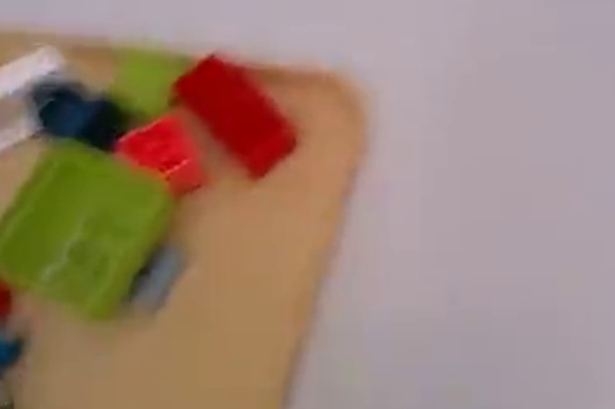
the red brick longest dimension: 66 millimetres
the red brick depth value: 328 millimetres
the red brick width estimate: 32 millimetres
